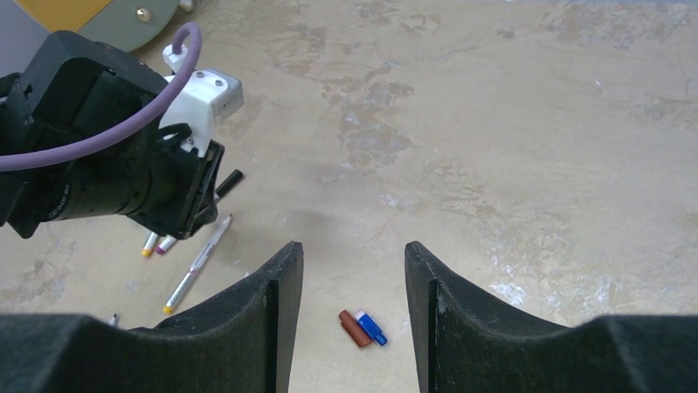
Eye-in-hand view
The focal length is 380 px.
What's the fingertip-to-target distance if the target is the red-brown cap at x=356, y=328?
About 24.7 centimeters.

